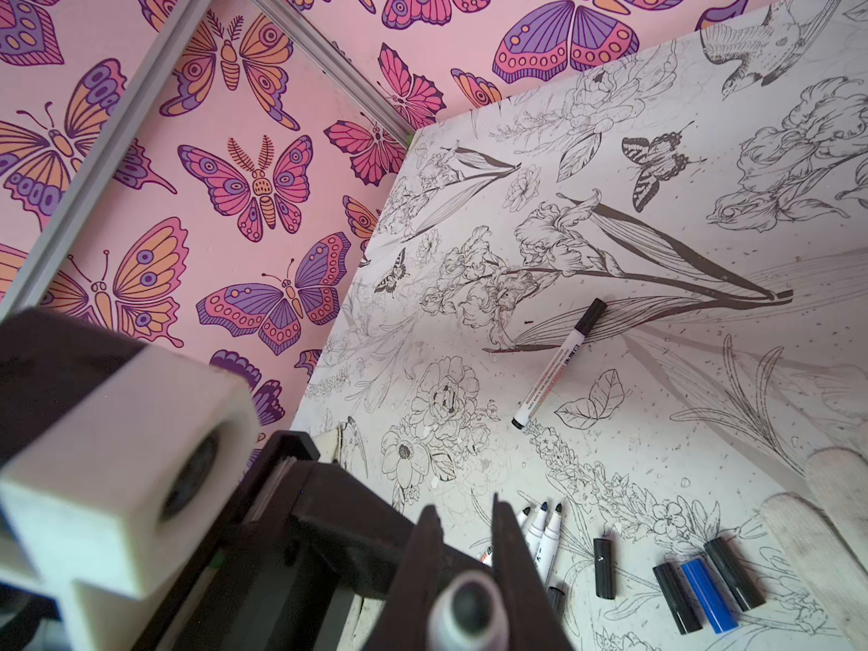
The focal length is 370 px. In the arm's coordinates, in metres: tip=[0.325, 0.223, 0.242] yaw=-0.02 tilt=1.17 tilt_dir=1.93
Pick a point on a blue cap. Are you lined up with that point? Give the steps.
Blue cap: at (721, 620)
Going straight down, the gripper lands at: (692, 553)
Gap right in the image ≈ 0.008 m
Gap up in the image ≈ -0.031 m
Image right, in the arm's axes = (cos(yaw), sin(yaw)) = (cos(-0.02), sin(-0.02)) = (1.000, -0.020)
Image up, in the arm's axes = (-sin(yaw), cos(yaw)) = (0.020, 1.000)
Move = gap right · image right + gap up · image up = 0.008 · (1.000, -0.020) + (-0.031) · (0.020, 1.000) = (0.007, -0.031) m
Target = tip + move = (0.325, 0.223) + (0.007, -0.031) = (0.332, 0.192) m
Distance to move = √(0.007² + (-0.031)²) = 0.032 m
Lined up (within 0.02 m)? 0.032 ≥ 0.02, so no
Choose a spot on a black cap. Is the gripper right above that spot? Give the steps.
Black cap: at (598, 306)
Going straight down, the gripper lands at: (692, 553)
Gap right in the image ≈ -0.022 m
Gap up in the image ≈ 0.184 m
Image right, in the arm's axes = (cos(yaw), sin(yaw)) = (cos(-0.02), sin(-0.02)) = (1.000, -0.020)
Image up, in the arm's axes = (-sin(yaw), cos(yaw)) = (0.020, 1.000)
Move = gap right · image right + gap up · image up = -0.022 · (1.000, -0.020) + 0.184 · (0.020, 1.000) = (-0.018, 0.184) m
Target = tip + move = (0.325, 0.223) + (-0.018, 0.184) = (0.307, 0.407) m
Distance to move = √((-0.018)² + 0.184²) = 0.185 m
Lined up (within 0.02 m)? 0.185 ≥ 0.02, so no
